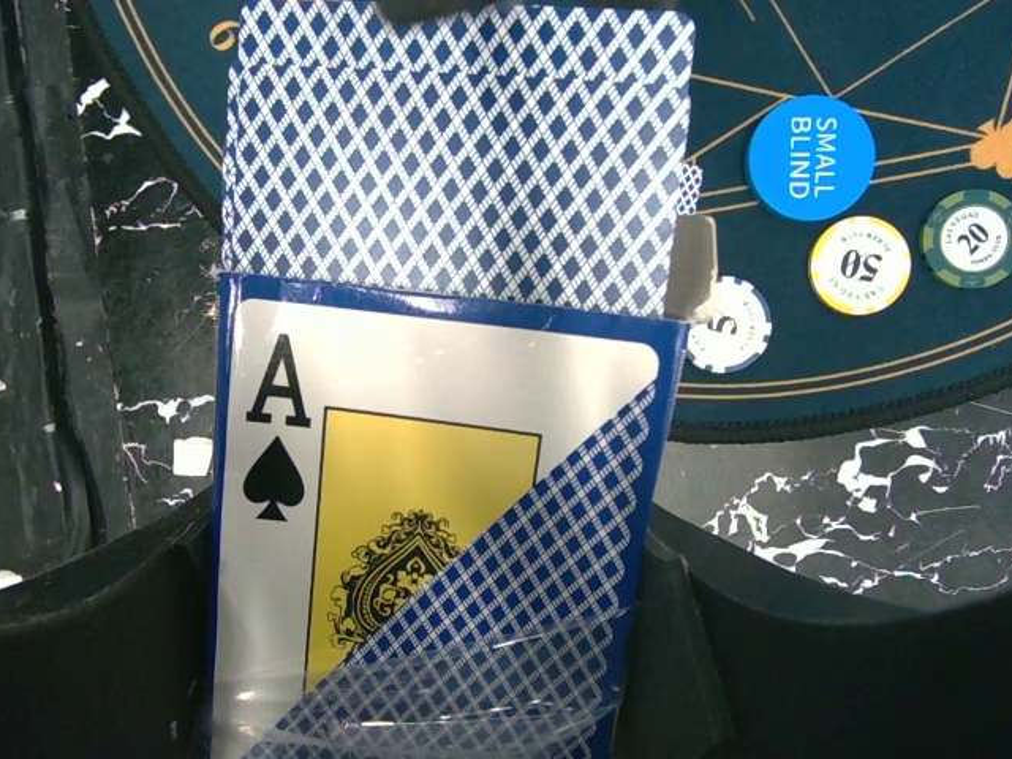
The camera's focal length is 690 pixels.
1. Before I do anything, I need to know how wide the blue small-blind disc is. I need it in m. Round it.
0.05 m
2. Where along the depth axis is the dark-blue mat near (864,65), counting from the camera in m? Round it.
0.28 m
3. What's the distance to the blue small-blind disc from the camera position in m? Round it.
0.27 m
